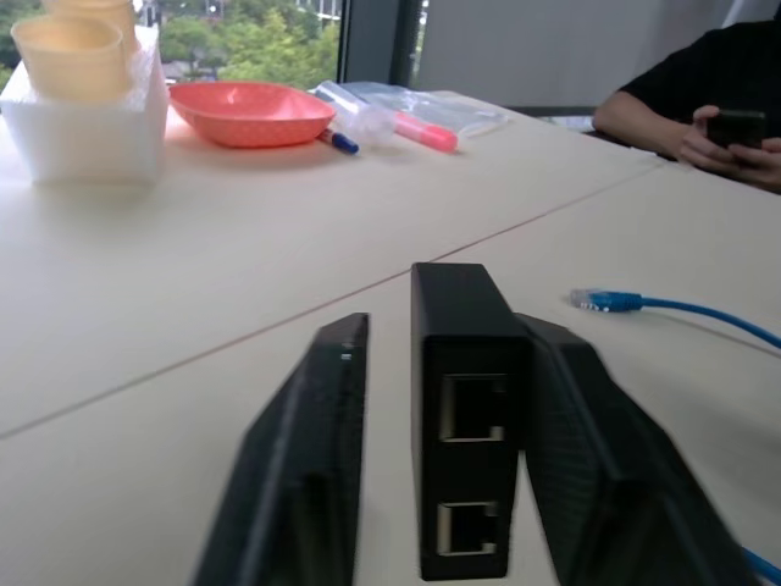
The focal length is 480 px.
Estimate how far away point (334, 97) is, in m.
0.573
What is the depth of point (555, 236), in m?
0.389
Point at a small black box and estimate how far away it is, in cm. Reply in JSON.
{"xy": [470, 342], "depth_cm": 7.8}
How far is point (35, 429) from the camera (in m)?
0.176
